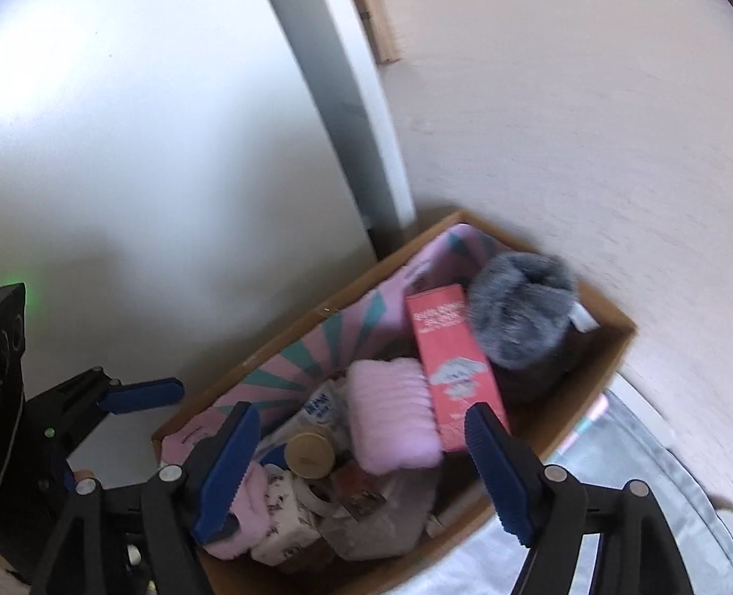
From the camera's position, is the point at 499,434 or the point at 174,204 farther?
the point at 174,204

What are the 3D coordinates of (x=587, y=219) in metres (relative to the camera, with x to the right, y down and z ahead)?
(0.130, -0.048, 0.155)

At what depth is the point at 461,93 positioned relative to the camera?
0.172m

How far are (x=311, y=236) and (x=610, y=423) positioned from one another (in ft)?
1.055

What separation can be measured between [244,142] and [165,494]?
24.1cm

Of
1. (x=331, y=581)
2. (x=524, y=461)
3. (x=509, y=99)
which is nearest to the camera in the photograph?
(x=524, y=461)

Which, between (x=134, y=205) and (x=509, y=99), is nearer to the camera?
(x=509, y=99)

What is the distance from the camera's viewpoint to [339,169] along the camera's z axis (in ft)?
0.956

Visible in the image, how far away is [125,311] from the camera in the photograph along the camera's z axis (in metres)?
0.223

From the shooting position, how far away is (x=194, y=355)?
288 mm

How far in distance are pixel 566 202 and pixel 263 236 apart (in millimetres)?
242

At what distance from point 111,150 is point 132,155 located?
19 millimetres

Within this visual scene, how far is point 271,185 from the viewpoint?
0.258 metres

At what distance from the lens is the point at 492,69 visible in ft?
0.462

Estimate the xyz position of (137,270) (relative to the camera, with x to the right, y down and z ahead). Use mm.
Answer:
(-184, -25, 214)

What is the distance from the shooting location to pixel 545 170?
0.161 meters

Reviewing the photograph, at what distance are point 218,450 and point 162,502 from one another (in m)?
0.025

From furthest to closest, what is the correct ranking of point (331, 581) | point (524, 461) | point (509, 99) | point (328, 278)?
point (328, 278) → point (331, 581) → point (509, 99) → point (524, 461)

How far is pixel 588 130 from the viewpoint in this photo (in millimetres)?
120

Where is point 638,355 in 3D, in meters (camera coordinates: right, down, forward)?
(0.191, 0.037, 0.165)

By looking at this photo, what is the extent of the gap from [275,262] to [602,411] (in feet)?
1.064

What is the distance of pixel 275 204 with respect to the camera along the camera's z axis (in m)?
0.270
